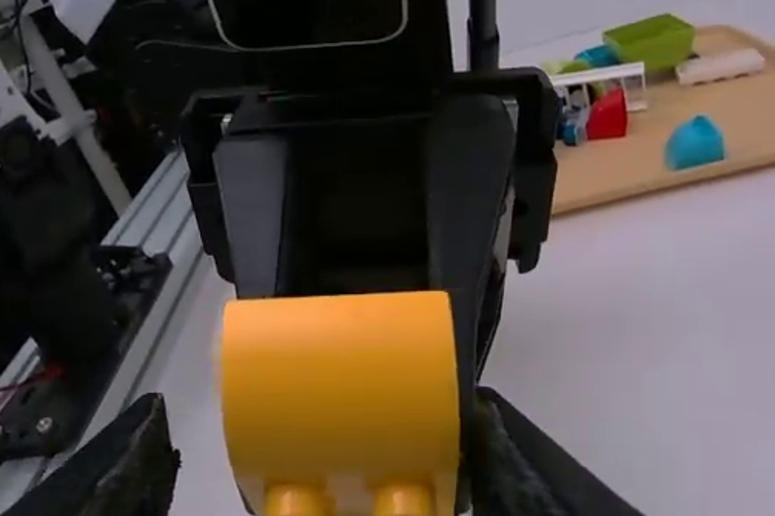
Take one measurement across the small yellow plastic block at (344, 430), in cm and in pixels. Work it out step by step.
True size ≈ 3.1 cm
Opposite edges: (225, 437), (458, 425)
Apparent size = sqrt((458 - 225)^2 + (437 - 425)^2) = 233 px
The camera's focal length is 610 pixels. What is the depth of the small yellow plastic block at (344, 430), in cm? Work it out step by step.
Depth = focal length * true size / apparent size = 610 * 3.1 / 233 = 8.1 cm
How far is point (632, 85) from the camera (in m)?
0.531
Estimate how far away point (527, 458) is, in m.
0.069
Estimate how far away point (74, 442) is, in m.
0.384
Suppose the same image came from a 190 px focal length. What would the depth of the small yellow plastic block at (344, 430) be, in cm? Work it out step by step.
Depth = focal length * true size / apparent size = 190 * 3.1 / 233 = 2.5 cm
